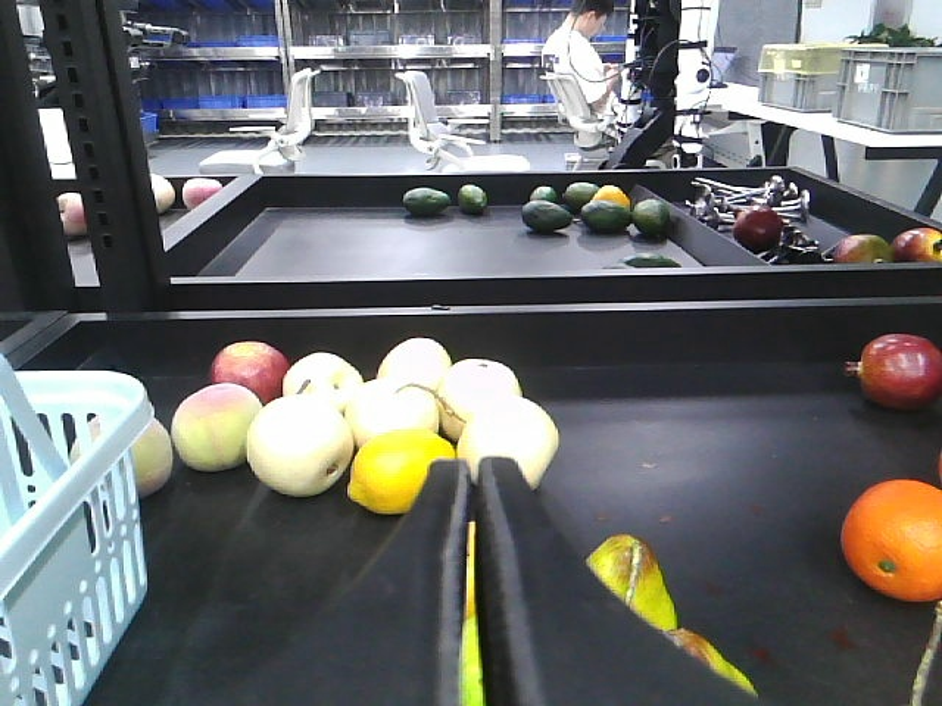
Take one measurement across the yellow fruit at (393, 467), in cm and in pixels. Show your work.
True size: about 7.9 cm
Opposite edges: (361, 505), (426, 429)
Size in pixels = sqrt((426 - 361)^2 + (505 - 429)^2) = 100 px
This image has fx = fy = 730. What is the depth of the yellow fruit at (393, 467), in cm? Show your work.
Depth = focal length * true size / size in pixels = 730 * 7.9 / 100 = 57.7 cm
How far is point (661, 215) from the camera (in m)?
1.325
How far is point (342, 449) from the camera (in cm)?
60.6
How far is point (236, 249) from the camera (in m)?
1.301
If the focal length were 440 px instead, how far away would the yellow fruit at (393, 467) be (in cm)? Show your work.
Depth = focal length * true size / size in pixels = 440 * 7.9 / 100 = 34.8 cm
